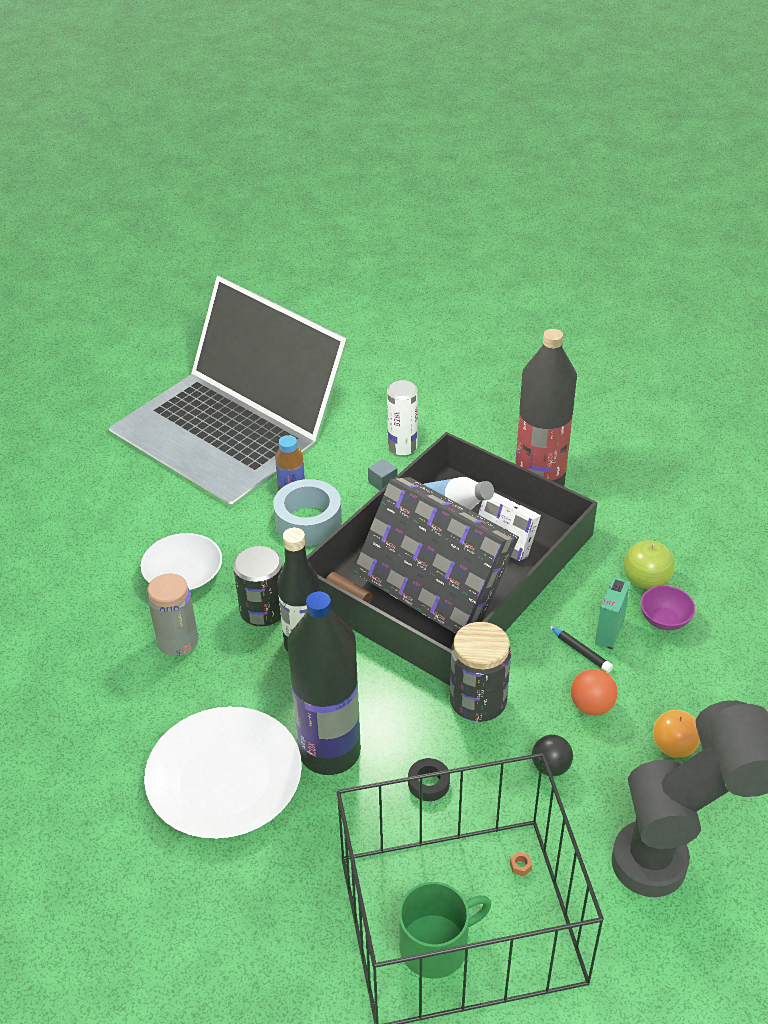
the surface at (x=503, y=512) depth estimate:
2.0m
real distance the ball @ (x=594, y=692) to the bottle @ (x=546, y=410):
0.5m
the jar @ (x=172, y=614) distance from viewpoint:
1.8m
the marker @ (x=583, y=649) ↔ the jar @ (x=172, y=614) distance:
0.6m
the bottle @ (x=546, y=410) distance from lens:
2.0m
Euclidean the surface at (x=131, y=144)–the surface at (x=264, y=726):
1.9m
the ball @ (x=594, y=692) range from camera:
1.7m
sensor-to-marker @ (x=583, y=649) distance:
1.9m
